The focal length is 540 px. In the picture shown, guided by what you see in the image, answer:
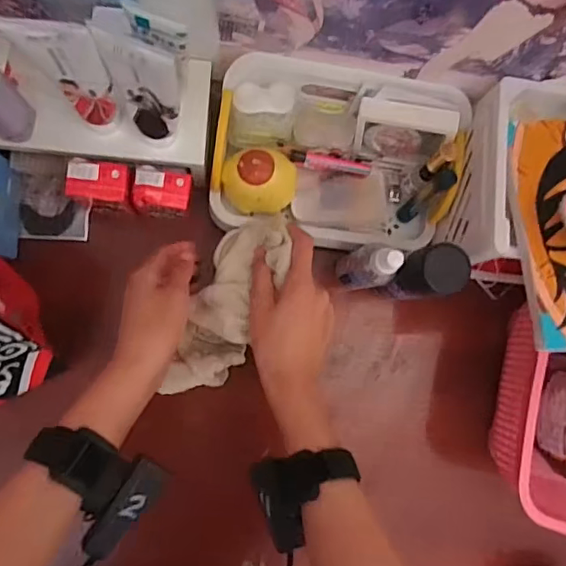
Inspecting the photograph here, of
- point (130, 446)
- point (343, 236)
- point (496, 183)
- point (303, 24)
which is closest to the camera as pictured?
point (303, 24)

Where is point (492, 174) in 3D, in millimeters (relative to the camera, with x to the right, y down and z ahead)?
(176, -91, 449)

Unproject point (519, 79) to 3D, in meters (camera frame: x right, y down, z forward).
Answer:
(0.197, -0.169, 0.445)

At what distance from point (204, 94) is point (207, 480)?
0.415 metres

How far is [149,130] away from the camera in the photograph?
17.25 inches

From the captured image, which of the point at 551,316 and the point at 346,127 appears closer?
the point at 551,316

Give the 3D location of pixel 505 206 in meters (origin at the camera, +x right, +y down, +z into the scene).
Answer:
(0.181, -0.062, 0.436)

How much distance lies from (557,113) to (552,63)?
50 mm

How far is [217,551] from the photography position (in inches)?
23.07

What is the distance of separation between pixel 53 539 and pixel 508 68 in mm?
478

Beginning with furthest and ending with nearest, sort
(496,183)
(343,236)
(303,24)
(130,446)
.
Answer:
(130,446), (343,236), (496,183), (303,24)

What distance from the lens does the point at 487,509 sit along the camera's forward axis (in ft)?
2.220

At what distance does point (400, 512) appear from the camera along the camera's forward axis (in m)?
0.567

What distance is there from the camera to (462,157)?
1.644 ft

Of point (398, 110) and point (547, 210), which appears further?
point (398, 110)

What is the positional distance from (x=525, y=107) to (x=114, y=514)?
449mm

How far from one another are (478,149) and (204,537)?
0.491 m

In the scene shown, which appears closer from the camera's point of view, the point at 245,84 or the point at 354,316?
the point at 245,84

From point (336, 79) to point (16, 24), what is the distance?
26.1 centimetres

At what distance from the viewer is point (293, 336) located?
433mm

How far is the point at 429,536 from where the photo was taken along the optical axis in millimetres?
702

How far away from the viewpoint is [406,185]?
1.783 feet

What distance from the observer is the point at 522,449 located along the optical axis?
48.0 cm
